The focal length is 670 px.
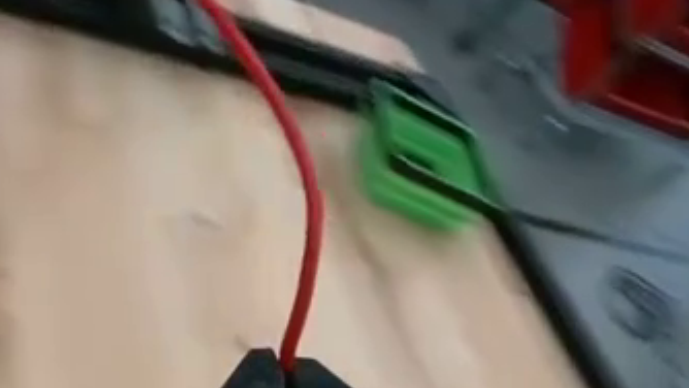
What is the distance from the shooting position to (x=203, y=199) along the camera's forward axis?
1.477ft

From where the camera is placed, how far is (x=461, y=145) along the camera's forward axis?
25.88 inches

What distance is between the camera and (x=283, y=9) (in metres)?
0.726

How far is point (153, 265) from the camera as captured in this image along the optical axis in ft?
1.253

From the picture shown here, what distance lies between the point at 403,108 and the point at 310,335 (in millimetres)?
280

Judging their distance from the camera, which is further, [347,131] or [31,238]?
[347,131]

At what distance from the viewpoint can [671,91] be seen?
3.340 m

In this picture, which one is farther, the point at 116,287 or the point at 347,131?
the point at 347,131

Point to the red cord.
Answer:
(289, 339)

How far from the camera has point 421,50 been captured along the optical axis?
3.247 meters

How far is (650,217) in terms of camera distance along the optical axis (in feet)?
11.207

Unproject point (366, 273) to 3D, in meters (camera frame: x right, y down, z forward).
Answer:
(0.014, 0.059, 0.501)

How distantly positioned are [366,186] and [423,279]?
0.093 metres

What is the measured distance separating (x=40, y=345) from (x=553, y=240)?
255.2cm

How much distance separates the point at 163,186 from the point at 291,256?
101 millimetres

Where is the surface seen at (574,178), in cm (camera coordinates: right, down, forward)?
(99.7, -5.6, 321.8)

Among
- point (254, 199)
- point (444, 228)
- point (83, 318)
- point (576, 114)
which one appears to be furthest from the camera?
point (576, 114)

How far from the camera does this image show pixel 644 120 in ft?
10.672
